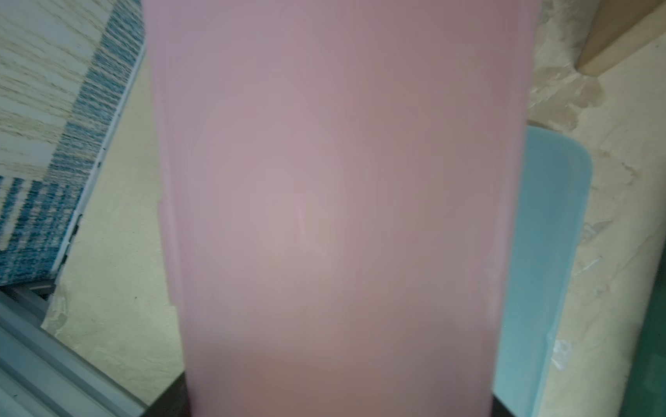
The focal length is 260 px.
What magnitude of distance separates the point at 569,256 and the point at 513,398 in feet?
0.296

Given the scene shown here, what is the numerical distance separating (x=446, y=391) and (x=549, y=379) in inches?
6.22

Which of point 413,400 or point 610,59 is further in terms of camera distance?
point 610,59

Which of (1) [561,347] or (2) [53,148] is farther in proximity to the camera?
(2) [53,148]

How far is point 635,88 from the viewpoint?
162 mm

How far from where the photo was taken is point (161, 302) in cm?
21.3

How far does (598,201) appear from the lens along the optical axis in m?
0.163

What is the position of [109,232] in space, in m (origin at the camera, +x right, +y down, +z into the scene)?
(-0.196, 0.020, 0.227)

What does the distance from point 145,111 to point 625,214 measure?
1.184 feet

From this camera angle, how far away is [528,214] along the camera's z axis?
6.62 inches

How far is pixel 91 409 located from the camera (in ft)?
0.709

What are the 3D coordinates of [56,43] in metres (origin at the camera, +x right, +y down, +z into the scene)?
(-0.251, -0.140, 0.234)

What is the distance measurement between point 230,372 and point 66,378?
282 millimetres

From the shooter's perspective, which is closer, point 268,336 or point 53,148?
point 268,336

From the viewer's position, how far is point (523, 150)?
0.557 ft

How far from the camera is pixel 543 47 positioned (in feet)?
0.563

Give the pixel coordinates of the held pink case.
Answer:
(342,184)

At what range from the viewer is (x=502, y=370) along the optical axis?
0.545ft
